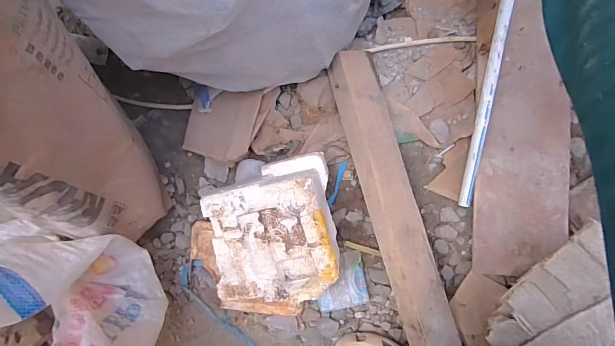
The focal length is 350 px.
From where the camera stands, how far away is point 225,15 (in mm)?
311

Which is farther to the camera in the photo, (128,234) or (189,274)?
(189,274)

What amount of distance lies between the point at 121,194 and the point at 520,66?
561mm

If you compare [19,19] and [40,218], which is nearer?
[19,19]

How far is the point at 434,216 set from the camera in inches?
20.83

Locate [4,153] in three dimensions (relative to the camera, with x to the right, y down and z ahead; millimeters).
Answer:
(-229, -14, 265)

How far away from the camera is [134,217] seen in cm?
48.3

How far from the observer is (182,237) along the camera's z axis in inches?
22.68

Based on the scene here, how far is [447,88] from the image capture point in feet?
1.701

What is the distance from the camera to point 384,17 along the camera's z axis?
0.522 m

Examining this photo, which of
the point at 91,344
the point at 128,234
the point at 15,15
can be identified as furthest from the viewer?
the point at 128,234

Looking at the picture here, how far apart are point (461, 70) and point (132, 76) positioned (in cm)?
49.5

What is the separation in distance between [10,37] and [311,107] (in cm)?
35.8

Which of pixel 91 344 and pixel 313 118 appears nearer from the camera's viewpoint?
pixel 91 344

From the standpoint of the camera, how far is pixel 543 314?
42.3 centimetres

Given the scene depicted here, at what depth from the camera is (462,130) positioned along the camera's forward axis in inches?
19.94

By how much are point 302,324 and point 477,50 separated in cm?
48.3

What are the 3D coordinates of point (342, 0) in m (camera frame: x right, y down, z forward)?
(0.040, -0.197, 0.402)

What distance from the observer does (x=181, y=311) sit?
1.927 ft

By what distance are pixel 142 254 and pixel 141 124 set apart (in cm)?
20.3

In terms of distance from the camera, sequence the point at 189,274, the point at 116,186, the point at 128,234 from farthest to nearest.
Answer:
the point at 189,274, the point at 128,234, the point at 116,186

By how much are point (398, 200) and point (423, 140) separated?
10.8 centimetres

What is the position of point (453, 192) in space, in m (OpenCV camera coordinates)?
(0.215, 0.029, 0.521)
